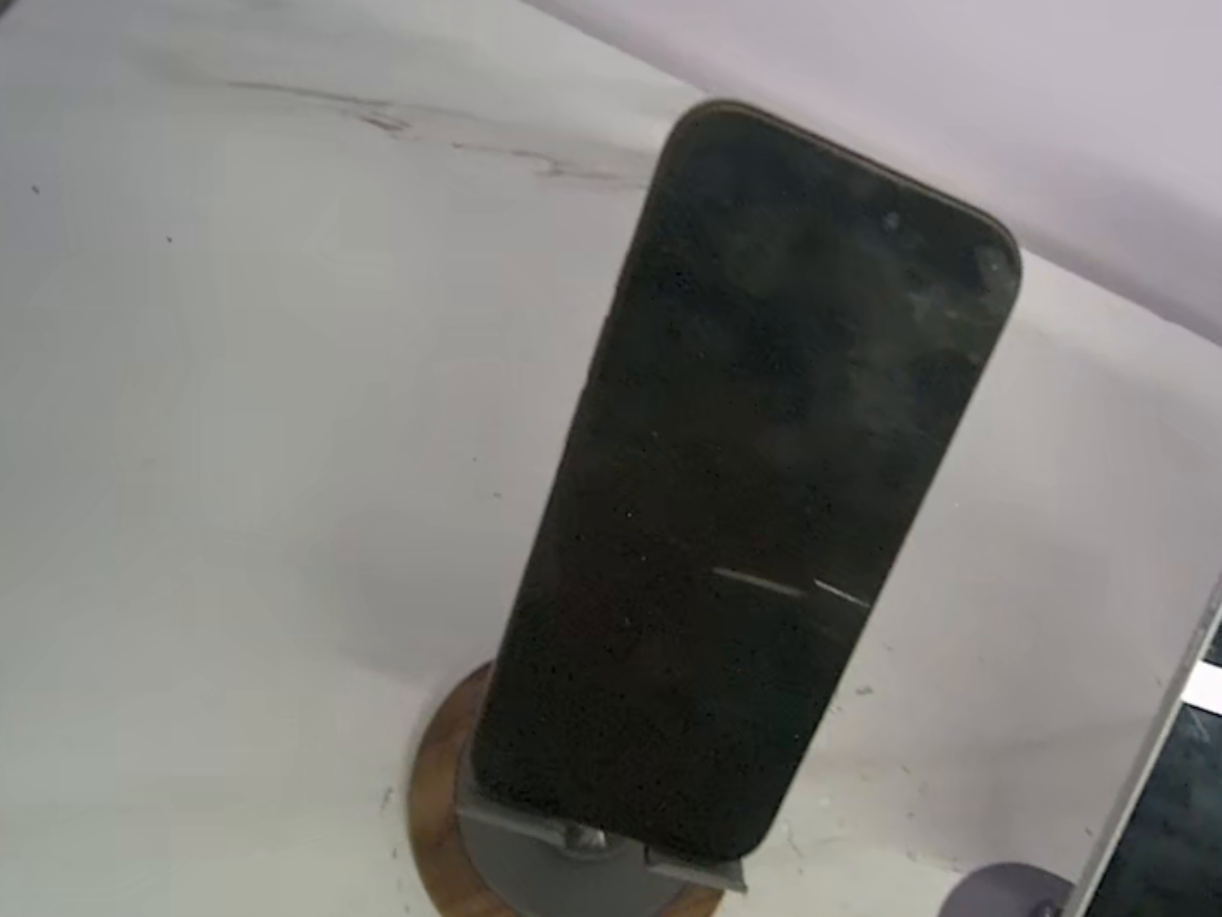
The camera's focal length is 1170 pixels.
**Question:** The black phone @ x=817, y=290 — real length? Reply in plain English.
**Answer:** It's 14.4 cm long.

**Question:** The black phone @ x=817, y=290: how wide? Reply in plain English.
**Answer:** About 7.0 cm across.

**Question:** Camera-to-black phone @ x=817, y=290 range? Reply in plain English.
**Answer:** Depth: 21.8 cm.

